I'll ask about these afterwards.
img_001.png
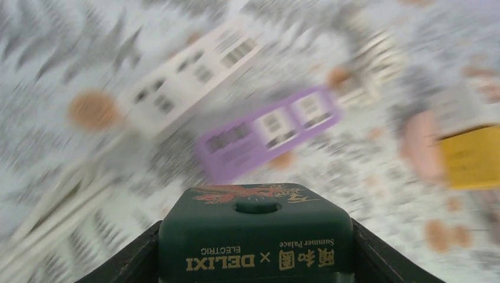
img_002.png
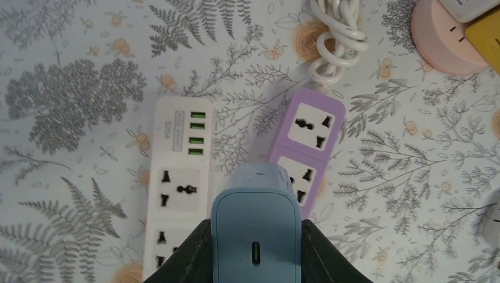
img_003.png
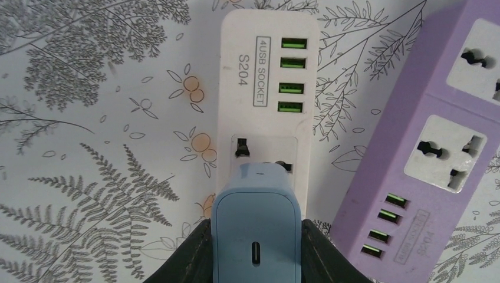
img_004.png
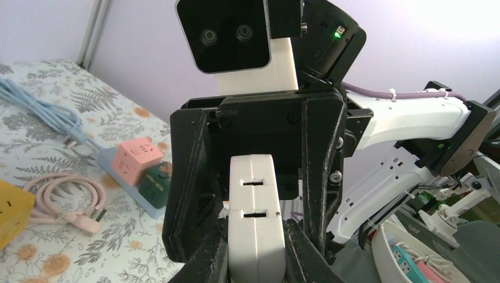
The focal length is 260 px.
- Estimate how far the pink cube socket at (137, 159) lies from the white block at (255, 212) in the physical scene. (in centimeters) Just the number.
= 41.4
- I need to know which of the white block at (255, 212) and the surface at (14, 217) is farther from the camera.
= surface at (14, 217)
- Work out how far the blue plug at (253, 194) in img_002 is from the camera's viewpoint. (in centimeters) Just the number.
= 7.9
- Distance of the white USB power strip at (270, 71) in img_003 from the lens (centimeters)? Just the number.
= 12.7
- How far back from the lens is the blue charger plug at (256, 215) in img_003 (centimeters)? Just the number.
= 7.6
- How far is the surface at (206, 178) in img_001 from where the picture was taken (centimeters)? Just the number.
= 24.6
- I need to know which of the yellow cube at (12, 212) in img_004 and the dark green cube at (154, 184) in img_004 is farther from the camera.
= dark green cube
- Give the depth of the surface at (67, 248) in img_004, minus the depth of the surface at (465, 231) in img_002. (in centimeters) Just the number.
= 10.5
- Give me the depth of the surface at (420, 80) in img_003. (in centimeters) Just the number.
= 13.4
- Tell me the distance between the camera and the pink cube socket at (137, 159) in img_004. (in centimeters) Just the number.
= 44.3
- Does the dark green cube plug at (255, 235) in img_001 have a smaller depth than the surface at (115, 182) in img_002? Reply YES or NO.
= YES
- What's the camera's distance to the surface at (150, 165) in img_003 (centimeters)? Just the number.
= 16.4
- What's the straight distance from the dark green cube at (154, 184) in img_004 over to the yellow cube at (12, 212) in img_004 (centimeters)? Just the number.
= 18.8
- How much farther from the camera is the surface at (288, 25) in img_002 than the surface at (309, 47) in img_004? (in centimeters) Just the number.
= 5.8
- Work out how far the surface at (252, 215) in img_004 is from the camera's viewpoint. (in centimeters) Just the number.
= 8.0
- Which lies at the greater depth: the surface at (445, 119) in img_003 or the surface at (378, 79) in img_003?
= surface at (378, 79) in img_003
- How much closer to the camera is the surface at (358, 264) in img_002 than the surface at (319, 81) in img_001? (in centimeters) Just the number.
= 8.4
